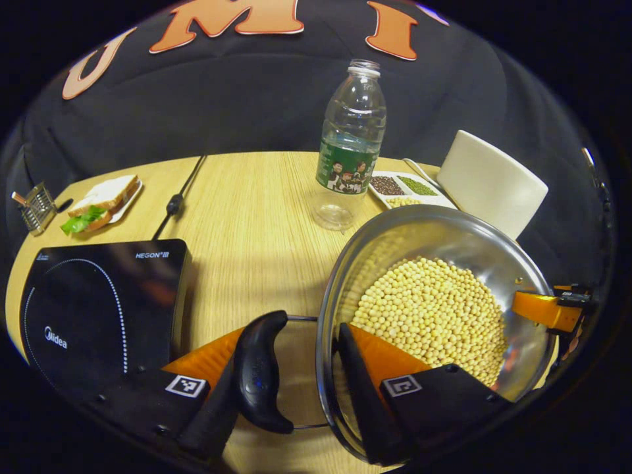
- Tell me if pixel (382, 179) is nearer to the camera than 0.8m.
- yes
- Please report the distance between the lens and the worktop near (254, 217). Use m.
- Around 0.25m.
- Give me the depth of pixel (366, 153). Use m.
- 0.18m, roughly.
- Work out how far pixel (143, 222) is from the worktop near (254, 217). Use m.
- 0.16m
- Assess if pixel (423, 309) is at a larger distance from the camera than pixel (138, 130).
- no
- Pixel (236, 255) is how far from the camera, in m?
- 0.21m or so.
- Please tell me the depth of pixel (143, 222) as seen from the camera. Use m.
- I'd estimate 0.21m.
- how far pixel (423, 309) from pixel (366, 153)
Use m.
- My estimate is 0.18m.
